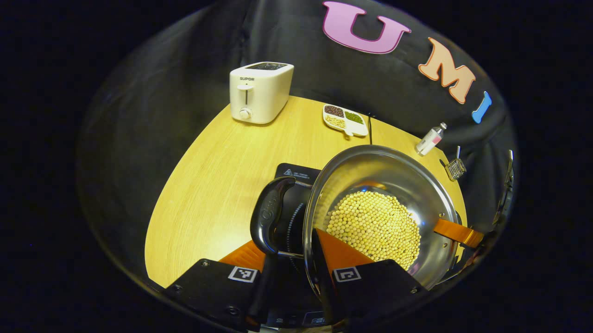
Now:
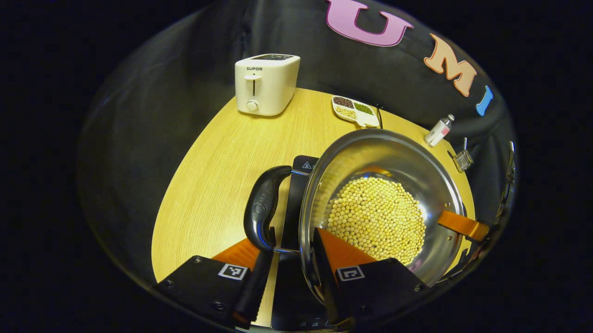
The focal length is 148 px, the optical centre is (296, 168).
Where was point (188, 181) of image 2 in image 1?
[183, 182]
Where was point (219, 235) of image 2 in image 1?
[208, 231]
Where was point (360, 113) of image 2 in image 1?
[349, 122]
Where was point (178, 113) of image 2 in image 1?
[176, 117]
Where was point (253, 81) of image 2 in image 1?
[245, 91]
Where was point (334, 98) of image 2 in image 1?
[325, 107]
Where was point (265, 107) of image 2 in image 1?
[257, 116]
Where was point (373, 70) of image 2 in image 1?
[366, 78]
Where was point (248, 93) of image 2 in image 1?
[241, 101]
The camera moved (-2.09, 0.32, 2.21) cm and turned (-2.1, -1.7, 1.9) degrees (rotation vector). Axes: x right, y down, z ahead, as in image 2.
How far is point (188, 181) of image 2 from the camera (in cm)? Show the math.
Match in image 1: (183, 182)
Lens distortion: too large to triangulate
Estimated depth ≈ 22.1 cm
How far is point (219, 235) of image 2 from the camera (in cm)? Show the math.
Match in image 1: (208, 231)
Lens distortion: too large to triangulate
Estimated depth ≈ 17.8 cm
